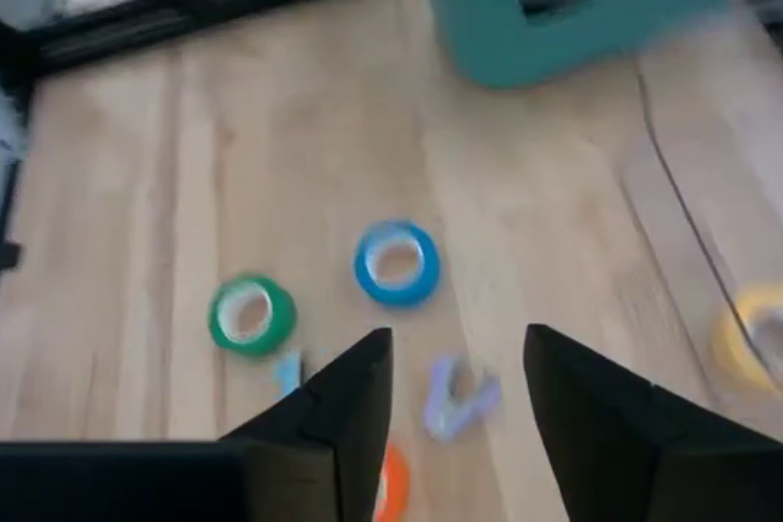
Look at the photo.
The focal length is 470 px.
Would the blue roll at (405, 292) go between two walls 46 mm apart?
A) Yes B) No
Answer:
B
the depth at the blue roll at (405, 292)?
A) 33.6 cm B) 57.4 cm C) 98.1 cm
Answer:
A
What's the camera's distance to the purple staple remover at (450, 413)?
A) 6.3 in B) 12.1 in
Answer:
B
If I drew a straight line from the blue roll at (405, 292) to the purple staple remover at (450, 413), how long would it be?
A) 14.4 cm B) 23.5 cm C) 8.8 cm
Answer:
C
